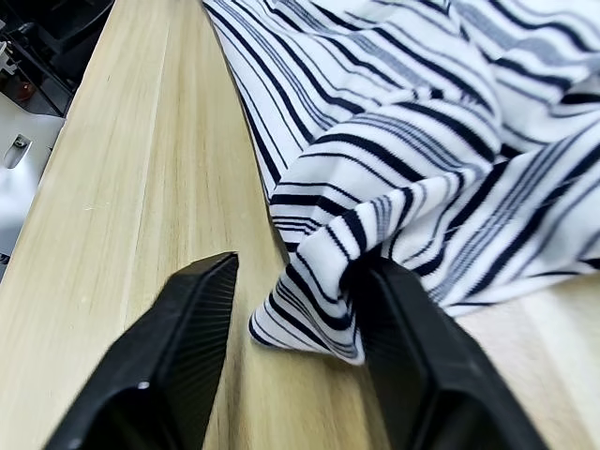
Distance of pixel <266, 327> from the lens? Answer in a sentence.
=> I'd estimate 0.094m.
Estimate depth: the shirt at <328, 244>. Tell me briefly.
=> Around 0.073m.
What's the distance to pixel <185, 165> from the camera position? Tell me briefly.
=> About 0.158m.
